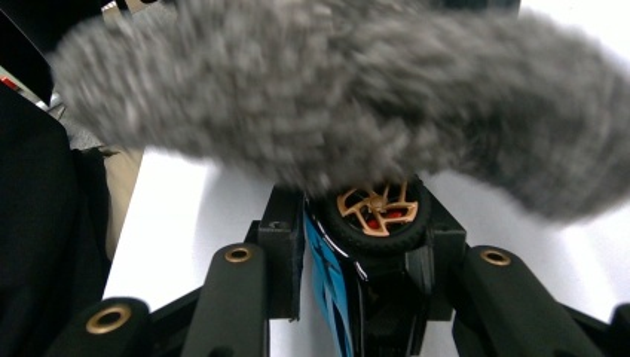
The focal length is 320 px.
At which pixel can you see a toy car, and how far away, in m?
(372, 246), 0.068 m

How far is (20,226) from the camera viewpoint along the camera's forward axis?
19.1 centimetres

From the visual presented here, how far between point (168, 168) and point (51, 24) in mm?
301

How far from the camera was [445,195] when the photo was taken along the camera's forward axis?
0.14 metres

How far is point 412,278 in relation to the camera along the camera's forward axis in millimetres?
71

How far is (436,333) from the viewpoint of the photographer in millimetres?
109

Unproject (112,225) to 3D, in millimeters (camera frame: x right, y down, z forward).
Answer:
(-159, 37, 252)

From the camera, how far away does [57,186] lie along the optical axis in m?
0.22

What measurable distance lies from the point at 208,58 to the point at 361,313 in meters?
0.06

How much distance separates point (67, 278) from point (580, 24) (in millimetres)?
350

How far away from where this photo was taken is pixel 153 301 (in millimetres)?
124

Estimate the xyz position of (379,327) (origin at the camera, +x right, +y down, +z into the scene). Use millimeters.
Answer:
(15, 33, 72)

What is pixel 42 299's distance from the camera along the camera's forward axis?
180 mm

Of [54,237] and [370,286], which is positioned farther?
[54,237]

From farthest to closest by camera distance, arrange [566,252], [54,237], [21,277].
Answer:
[54,237] → [21,277] → [566,252]

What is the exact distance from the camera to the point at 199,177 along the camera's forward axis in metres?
0.15

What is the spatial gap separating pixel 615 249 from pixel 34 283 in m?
0.28

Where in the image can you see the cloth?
(335, 95)

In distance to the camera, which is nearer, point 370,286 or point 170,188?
point 370,286
